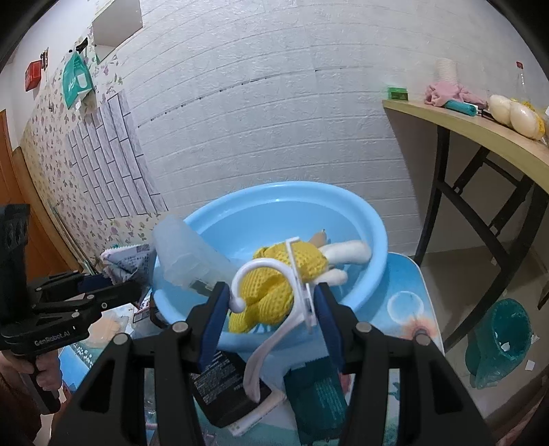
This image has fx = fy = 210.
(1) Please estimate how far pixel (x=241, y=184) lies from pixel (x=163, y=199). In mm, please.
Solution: 385 millimetres
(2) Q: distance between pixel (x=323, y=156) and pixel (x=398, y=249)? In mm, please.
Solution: 536 millimetres
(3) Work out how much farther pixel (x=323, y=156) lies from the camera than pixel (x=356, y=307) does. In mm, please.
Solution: 512 millimetres
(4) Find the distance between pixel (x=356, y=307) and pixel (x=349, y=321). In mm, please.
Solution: 54 millimetres
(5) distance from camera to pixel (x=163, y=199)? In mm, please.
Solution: 837 millimetres
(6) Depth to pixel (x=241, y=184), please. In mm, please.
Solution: 743 millimetres
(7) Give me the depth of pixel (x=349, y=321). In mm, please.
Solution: 80 millimetres
